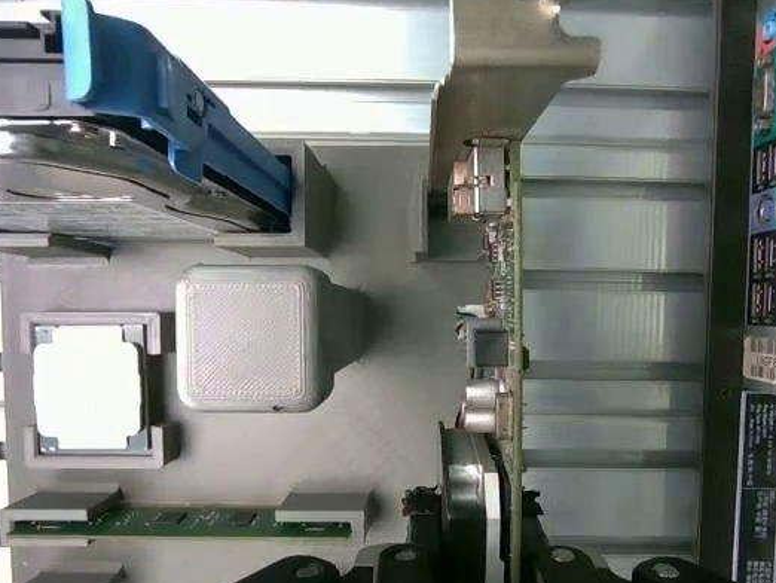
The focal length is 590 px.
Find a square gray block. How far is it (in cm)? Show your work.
Pixel: (249, 338)
Edges: (273, 265), (273, 411)
Size in the image = 411 - 265 = 146 px
Physical size ≈ 2.8 cm
Distance = focal length × physical size / size in the image = 590 × 2.8 / 146 = 11.3 cm
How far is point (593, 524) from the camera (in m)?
0.263
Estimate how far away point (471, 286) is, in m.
0.252
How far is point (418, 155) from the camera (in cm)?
24.8
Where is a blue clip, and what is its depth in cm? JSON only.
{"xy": [174, 100], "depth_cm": 11.1}
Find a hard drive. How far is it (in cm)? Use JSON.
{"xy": [85, 182], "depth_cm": 12.8}
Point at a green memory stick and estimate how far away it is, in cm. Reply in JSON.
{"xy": [189, 521], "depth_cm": 23.8}
